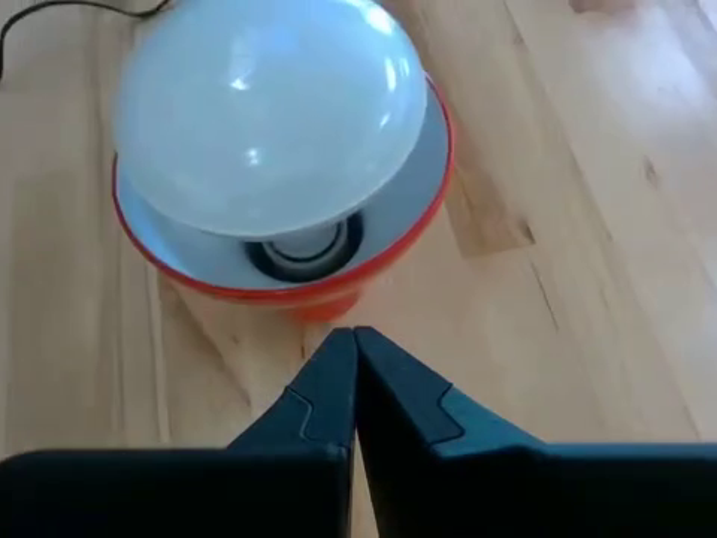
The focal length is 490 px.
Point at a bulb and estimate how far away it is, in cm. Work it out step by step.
Position in the image: (271, 105)
Endpoints: (117, 120), (423, 120)
Size in pixels = 423 − 117 = 306 px
Real size ≈ 8.9 cm
Depth = focal length × real size / size in pixels = 490 × 8.9 / 306 = 14.3 cm
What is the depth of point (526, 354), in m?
0.275
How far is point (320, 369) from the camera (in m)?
0.083
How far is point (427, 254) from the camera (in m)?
0.299
